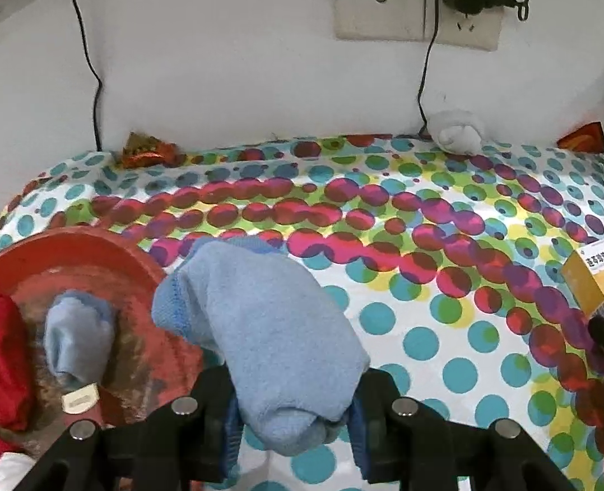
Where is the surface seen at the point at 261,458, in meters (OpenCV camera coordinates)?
(-0.022, 0.120, 0.167)

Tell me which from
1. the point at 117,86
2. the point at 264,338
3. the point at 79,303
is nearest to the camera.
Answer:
the point at 264,338

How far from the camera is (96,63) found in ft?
0.936

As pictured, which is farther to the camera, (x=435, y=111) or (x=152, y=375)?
(x=435, y=111)

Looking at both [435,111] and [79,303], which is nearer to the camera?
[79,303]

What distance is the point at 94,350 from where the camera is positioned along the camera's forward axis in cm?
18.5

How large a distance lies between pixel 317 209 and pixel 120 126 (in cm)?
25.8

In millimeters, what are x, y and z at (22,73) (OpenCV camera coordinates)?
(-336, -210, 272)

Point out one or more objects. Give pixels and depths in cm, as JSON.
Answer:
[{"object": "red tray", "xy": [85, 254], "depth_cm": 25.8}, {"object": "light blue rolled sock", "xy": [265, 337], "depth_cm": 9.6}, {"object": "small orange wrapper", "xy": [141, 148], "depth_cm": 35.6}]

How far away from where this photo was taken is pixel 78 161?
1.146 ft

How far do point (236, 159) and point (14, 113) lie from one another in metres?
0.322

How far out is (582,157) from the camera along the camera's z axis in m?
0.336

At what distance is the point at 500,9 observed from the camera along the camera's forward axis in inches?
9.32

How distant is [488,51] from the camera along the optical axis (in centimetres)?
27.7

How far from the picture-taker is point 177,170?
1.155 feet

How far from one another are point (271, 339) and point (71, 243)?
0.250 m

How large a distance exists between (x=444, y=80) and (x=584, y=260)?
225mm

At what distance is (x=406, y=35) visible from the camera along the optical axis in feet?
0.895
